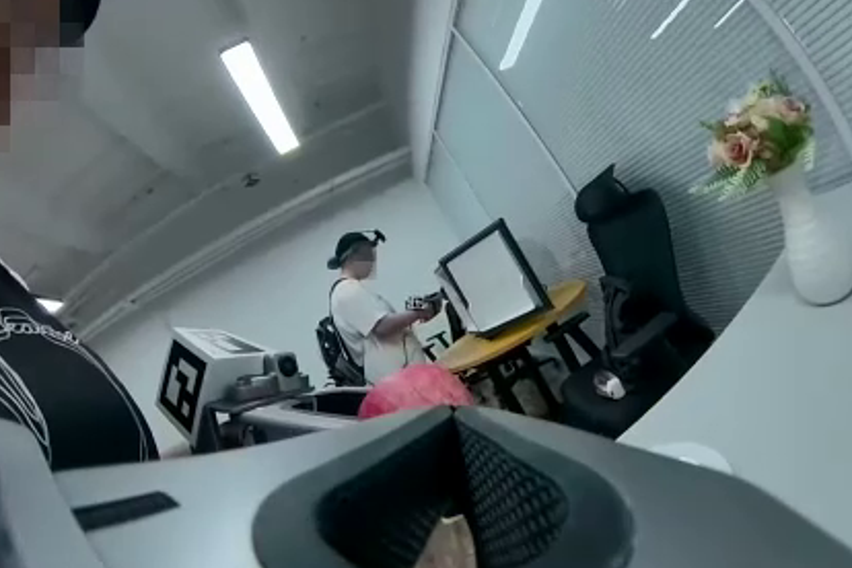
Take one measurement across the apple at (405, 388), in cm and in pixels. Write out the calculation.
Real size ≈ 5.4 cm
Opposite edges: (366, 394), (460, 381)
Apparent size = √((460 − 366)² + (394 − 381)²) = 95 px
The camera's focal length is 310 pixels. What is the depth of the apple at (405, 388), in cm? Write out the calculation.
Depth = focal length × real size ÷ apparent size = 310 × 5.4 ÷ 95 = 17.6 cm
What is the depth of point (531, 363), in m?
2.028
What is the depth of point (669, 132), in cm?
92.6
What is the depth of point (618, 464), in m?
0.064
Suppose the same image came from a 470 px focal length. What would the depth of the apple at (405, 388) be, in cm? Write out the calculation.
Depth = focal length × real size ÷ apparent size = 470 × 5.4 ÷ 95 = 26.7 cm
